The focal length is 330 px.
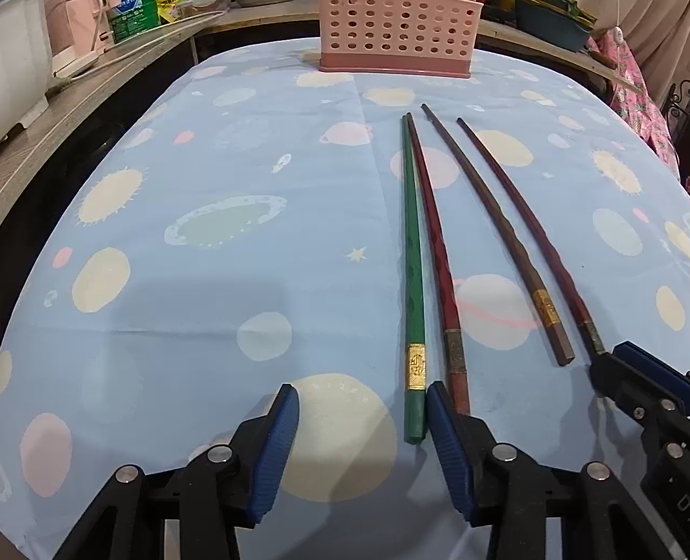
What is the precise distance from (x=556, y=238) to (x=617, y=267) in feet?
0.168

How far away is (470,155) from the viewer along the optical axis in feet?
0.720

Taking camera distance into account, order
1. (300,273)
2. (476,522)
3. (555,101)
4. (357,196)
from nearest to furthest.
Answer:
(476,522), (300,273), (357,196), (555,101)

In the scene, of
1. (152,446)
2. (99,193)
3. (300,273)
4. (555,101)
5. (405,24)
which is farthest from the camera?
(555,101)

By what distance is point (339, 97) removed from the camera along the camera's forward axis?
277 millimetres

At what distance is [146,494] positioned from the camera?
60 millimetres

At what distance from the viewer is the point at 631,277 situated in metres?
0.156

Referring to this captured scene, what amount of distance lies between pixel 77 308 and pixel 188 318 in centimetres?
8.6

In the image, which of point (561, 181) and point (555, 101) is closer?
point (561, 181)

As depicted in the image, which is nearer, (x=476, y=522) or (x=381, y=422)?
(x=476, y=522)

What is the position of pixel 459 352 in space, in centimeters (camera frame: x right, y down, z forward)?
(4.8, 3.0, 12.9)

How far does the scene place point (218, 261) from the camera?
16.5 cm

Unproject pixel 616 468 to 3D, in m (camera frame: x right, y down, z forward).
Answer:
(0.125, 0.084, 0.094)

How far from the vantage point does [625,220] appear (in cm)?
18.8

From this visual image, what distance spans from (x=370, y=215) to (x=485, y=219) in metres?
0.068

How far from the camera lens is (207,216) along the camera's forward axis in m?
0.185

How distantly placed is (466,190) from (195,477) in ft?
0.668

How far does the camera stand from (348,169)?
0.206 meters

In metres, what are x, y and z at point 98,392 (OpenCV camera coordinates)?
(-0.122, 0.052, 0.121)

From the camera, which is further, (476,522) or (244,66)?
(244,66)

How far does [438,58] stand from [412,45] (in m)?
0.036

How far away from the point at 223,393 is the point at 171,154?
0.683ft

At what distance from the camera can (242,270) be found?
0.527ft
